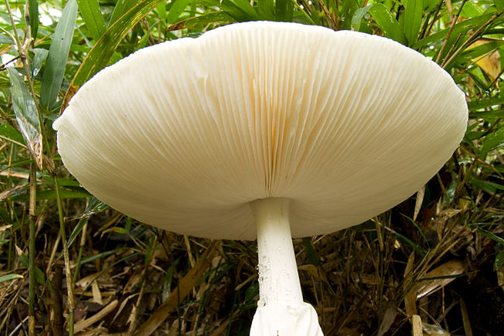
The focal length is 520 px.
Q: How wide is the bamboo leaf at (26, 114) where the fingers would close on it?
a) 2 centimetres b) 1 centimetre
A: b) 1 centimetre
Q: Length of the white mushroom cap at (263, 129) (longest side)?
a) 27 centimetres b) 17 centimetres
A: b) 17 centimetres
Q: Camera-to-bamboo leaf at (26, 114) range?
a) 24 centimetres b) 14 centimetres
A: a) 24 centimetres
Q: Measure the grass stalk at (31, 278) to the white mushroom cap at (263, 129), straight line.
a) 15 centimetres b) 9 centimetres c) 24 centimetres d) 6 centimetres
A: a) 15 centimetres
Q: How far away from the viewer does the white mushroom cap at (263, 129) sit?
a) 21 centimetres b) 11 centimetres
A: a) 21 centimetres
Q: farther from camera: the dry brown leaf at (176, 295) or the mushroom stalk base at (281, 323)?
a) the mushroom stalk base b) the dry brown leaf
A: b) the dry brown leaf
